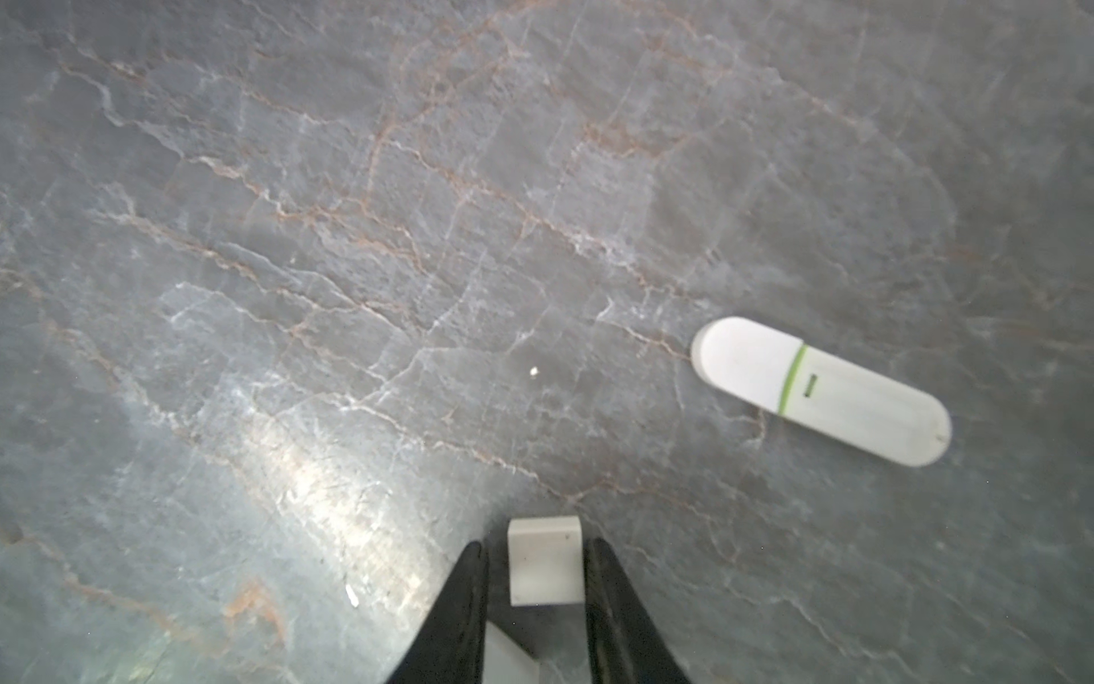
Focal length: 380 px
In the camera image, which way does the gripper travel when it goes straight from the white pill-shaped plastic USB drive over to the small white rectangular plastic cap located at x=545, y=540: left or right?
left
Which would be the incorrect pick if the instruction was 'take the one on the right in this view', the small white rectangular plastic cap located at x=545, y=540 or the white pill-shaped plastic USB drive?
the small white rectangular plastic cap
